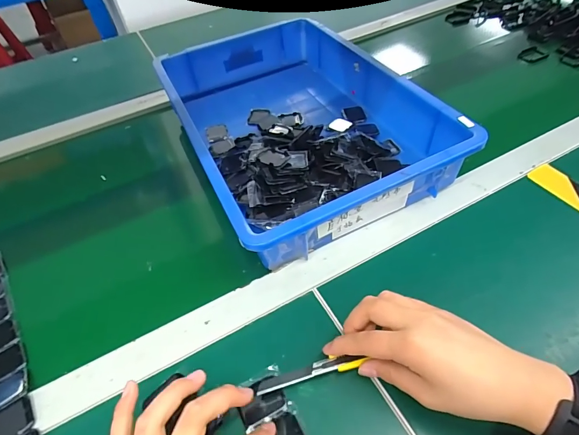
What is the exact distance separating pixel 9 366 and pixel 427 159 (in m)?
0.461

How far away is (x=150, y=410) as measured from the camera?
0.242 metres

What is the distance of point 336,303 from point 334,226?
0.265 feet

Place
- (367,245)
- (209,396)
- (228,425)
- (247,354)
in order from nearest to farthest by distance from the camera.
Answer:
(209,396) < (228,425) < (247,354) < (367,245)

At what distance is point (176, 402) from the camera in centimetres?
25.4

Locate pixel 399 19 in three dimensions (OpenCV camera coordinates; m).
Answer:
(0.240, -0.434, 0.790)

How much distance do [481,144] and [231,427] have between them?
36.7cm

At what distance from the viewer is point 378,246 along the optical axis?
403 mm

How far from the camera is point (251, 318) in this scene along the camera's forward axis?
1.180 ft

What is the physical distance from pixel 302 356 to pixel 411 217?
0.668 feet

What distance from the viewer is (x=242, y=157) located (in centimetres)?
47.6

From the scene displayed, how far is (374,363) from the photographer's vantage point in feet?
0.978

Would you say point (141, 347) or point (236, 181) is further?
point (236, 181)

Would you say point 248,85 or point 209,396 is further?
point 248,85

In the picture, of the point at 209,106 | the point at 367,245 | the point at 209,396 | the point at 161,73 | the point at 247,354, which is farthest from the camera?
the point at 209,106

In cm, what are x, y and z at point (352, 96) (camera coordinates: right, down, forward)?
(10.2, -19.6, 58.4)

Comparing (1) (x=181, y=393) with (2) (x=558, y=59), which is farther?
(2) (x=558, y=59)

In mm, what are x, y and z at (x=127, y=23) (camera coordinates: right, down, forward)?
(-505, -604, 1124)

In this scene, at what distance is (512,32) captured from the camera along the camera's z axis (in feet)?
2.431

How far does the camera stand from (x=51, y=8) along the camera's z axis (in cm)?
204.8

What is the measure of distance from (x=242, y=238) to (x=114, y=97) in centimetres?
56.0

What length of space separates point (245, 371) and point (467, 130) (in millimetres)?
344

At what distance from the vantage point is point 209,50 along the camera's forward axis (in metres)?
0.618
